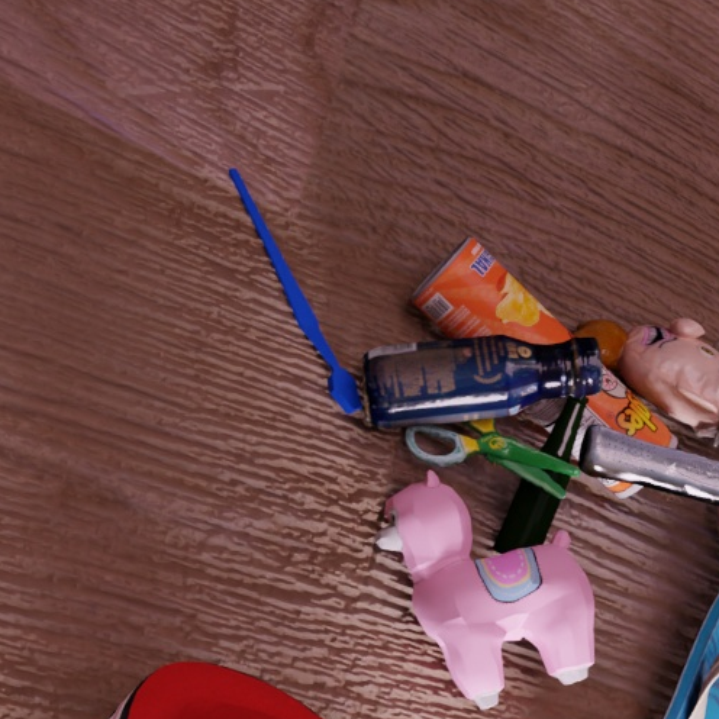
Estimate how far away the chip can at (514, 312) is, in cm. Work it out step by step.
Opposite edges: (464, 241), (674, 446)
Real span parallel to the image plane ≈ 21.2 cm
Apparent span = √((674 - 464)² + (446 - 241)²) = 293 px
Focal length ≈ 1330 px
Depth = focal length · real span / apparent span = 1330 · 21.2 / 293 = 96.2 cm
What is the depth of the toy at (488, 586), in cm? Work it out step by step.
Opposite edges: (442, 482), (551, 677)
Real span parallel to the image plane ≈ 14.5 cm
Apparent span = √((551 - 442)² + (677 - 482)²) = 223 px
Depth = focal length · real span / apparent span = 1330 · 14.5 / 223 = 86.5 cm
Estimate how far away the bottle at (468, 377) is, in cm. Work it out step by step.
Opposite edges: (366, 391), (604, 368)
Real span parallel to the image plane ≈ 16.0 cm
Apparent span = √((604 - 366)² + (391 - 368)²) = 239 px
Depth = focal length · real span / apparent span = 1330 · 16.0 / 239 = 89.0 cm
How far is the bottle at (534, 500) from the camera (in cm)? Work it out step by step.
Opposite edges: (578, 400), (513, 549)
Real span parallel to the image plane ≈ 11.3 cm
Apparent span = √((578 - 513)² + (549 - 400)²) = 163 px
Depth = focal length · real span / apparent span = 1330 · 11.3 / 163 = 92.2 cm
